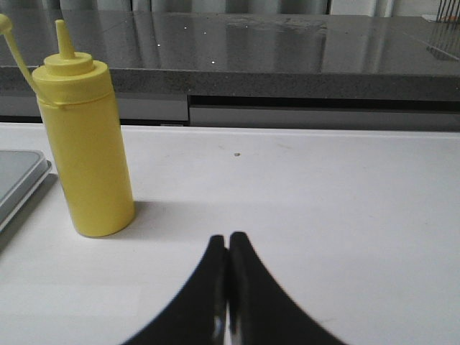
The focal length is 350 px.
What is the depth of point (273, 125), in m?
0.59
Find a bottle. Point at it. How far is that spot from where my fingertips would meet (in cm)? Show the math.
Where the fingertips would meet: at (236, 261), depth ~ 11.7 cm
Bottle: at (72, 86), depth ~ 27.7 cm
Ahead = object depth - fingertip depth = 27.7 - 11.7 = 16.0 cm
Right of the fingertips ~ -12.3 cm
Down from the fingertips ~ -9.2 cm
Total distance = sqrt(ahead**2 + right**2 + down**2) = sqrt(16.0**2 + (-12.3)**2 + (-9.2)**2) = 22.2 cm
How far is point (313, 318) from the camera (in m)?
0.28
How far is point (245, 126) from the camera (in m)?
0.59
